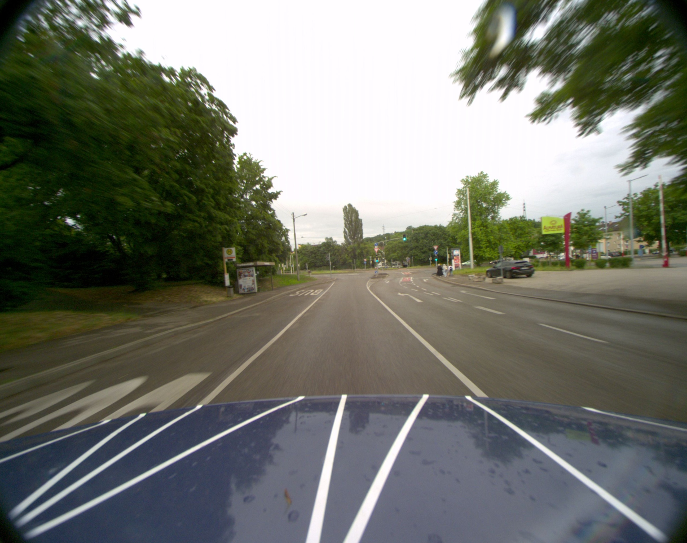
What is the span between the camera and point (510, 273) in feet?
63.0

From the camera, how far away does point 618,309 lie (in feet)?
24.1

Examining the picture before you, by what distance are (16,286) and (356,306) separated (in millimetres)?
13061

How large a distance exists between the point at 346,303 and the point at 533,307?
26.1 feet

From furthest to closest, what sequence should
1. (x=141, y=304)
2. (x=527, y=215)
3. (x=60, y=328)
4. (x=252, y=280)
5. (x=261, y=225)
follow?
(x=527, y=215) → (x=261, y=225) → (x=252, y=280) → (x=141, y=304) → (x=60, y=328)

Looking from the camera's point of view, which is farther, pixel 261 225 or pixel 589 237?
pixel 589 237

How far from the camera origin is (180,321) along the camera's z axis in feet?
30.4

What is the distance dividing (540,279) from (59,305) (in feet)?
94.1

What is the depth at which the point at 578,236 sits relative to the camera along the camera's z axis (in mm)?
26619

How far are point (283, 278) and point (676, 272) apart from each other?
32.9m

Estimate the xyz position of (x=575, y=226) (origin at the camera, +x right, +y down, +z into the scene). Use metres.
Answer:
(25.46, -5.26, 26.67)

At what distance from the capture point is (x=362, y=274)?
45440 millimetres

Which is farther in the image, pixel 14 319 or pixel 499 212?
pixel 499 212

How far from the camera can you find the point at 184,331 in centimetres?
725

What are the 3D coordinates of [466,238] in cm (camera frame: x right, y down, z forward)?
(2225, -657, 4403)

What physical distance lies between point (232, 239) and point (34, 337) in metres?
12.8

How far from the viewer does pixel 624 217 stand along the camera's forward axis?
1579 inches

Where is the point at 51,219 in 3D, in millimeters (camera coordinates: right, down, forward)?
(-14334, -2650, 11772)

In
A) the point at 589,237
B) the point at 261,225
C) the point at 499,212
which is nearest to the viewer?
the point at 261,225

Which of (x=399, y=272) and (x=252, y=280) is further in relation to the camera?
(x=399, y=272)

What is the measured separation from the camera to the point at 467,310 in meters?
8.90

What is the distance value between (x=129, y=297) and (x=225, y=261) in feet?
18.3

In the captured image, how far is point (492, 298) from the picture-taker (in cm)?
1123
